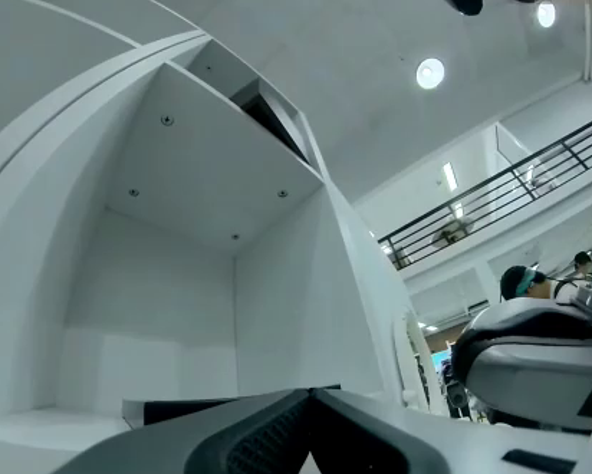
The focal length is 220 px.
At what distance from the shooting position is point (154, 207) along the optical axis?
1.058ft

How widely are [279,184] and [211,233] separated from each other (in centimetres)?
15.7

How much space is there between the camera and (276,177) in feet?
1.061

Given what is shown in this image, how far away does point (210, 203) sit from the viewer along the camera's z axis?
1.116 ft

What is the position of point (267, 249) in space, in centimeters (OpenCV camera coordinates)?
(-4.9, 2.1, 38.2)

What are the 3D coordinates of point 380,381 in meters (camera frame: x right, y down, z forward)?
(0.082, 0.137, 0.170)

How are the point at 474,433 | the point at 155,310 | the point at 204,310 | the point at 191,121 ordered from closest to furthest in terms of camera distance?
the point at 474,433 < the point at 191,121 < the point at 155,310 < the point at 204,310

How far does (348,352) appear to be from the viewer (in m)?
0.205

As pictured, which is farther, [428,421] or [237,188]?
[237,188]

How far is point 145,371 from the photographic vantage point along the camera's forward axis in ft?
0.737

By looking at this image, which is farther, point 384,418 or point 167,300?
point 167,300

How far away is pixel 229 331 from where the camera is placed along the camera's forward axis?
35.4cm

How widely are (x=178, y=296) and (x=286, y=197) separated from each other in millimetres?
236

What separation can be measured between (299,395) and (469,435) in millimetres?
74

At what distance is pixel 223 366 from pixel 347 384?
0.220 m

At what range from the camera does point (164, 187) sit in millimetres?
299

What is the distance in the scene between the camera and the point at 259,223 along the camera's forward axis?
0.390 meters

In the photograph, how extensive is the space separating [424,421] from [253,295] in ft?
1.107

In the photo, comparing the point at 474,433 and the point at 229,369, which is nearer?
the point at 474,433

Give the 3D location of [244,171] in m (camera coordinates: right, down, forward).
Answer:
(-0.071, -0.093, 0.308)

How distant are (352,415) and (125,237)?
1.260ft

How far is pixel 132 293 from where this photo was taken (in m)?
0.271

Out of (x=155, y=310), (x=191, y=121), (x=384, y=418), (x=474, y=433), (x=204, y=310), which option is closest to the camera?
(x=474, y=433)
